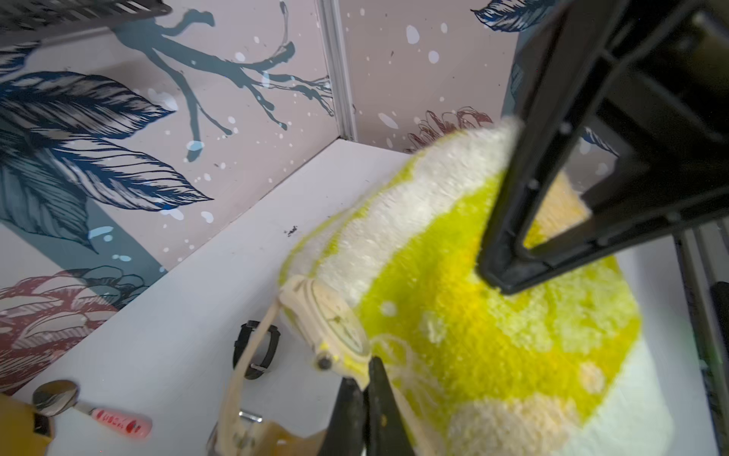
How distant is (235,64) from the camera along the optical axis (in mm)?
502

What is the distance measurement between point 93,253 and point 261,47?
46.0 centimetres

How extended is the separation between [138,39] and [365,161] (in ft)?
1.476

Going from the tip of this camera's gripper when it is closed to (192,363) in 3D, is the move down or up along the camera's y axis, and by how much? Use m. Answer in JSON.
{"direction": "down", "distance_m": 0.127}

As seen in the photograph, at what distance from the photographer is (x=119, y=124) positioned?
390mm

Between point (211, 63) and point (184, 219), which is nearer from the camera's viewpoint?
point (211, 63)

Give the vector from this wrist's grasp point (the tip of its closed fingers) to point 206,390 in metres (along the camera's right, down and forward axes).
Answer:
(-0.194, 0.145, 0.223)

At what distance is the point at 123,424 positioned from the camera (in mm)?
292

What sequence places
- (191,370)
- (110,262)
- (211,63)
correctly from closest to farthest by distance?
(191,370)
(110,262)
(211,63)

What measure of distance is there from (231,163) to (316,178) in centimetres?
18.7

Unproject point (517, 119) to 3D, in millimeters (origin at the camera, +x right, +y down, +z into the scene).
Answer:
(49, -31, 81)

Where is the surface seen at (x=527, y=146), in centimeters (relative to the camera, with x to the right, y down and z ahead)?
(4.7, -2.1, 7.4)

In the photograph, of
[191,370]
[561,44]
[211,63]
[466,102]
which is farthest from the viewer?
[466,102]

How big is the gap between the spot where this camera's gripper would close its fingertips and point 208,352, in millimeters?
352

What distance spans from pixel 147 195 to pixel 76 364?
247mm

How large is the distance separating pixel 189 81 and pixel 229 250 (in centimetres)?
28.8

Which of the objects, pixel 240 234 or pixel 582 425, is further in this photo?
pixel 240 234

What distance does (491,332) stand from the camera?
3.22 inches

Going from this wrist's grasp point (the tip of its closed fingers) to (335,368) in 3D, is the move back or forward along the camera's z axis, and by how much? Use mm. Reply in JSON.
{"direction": "back", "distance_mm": 28}

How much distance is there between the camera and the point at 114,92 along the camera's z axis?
375mm

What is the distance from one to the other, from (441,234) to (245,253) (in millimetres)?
461

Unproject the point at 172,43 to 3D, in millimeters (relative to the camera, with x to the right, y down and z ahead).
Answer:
(-308, -272, 413)

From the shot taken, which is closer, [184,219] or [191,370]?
[191,370]

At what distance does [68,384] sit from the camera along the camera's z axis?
1.097 feet

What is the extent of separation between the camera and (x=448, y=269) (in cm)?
8.6

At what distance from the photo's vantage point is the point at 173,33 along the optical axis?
1.348 feet

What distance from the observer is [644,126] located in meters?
0.074
